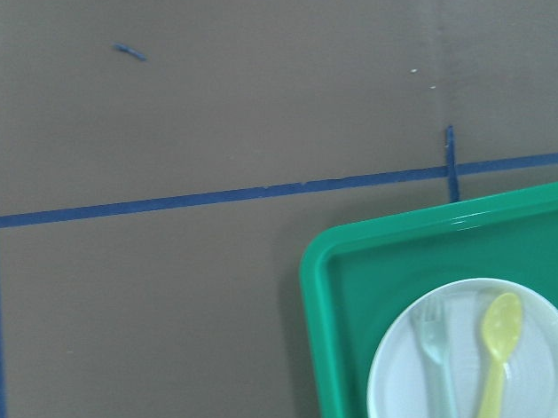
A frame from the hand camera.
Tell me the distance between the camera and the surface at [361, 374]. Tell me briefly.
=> The depth is 330 millimetres.
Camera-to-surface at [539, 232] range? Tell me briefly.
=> I'd say 343 millimetres.
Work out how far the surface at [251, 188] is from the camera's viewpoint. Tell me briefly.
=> Roughly 349 millimetres from the viewpoint.
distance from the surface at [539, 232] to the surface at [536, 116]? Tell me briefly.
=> Looks like 101 millimetres.
